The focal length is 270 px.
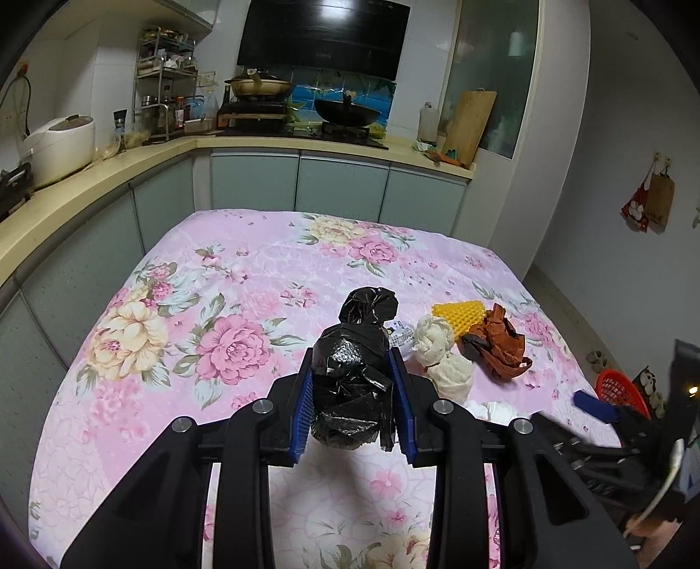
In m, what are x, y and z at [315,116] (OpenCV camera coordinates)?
(-0.192, -0.984, 1.288)

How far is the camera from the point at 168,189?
27.91 inches

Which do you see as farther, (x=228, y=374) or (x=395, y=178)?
(x=395, y=178)

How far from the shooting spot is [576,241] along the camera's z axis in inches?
64.00

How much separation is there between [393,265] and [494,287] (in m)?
0.187

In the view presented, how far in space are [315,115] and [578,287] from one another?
231.1cm

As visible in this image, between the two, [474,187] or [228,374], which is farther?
[474,187]

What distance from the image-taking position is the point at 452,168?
1.020m

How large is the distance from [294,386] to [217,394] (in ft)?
0.505

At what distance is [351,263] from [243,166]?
815mm

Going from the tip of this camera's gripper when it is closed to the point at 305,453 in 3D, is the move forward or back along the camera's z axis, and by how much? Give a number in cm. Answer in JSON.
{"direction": "forward", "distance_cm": 4.3}

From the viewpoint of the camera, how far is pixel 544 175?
2.584 ft

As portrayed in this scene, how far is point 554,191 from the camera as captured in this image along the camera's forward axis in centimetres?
83.0

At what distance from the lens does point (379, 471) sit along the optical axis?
171 mm

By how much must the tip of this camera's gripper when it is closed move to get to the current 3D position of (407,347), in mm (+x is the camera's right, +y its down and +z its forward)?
(51, 15, 101)

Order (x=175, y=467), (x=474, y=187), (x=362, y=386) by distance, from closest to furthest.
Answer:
(x=175, y=467), (x=362, y=386), (x=474, y=187)

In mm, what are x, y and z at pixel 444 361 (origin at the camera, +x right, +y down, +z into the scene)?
(84, 62, 222)

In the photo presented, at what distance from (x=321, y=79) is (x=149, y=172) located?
110.1 centimetres

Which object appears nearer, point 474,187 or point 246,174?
point 246,174

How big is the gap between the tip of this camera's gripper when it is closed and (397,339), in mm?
113

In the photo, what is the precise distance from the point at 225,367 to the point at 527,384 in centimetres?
32.8

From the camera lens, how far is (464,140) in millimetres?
1022

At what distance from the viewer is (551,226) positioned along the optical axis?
189.1cm

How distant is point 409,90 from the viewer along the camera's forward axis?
1.230 metres

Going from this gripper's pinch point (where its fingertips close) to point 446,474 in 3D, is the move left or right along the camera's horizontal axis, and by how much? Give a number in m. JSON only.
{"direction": "right", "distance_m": 0.023}

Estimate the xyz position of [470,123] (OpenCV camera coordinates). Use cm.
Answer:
(55.5, -76.7, 97.4)

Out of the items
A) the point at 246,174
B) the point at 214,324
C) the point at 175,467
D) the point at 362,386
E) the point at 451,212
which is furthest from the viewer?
the point at 451,212
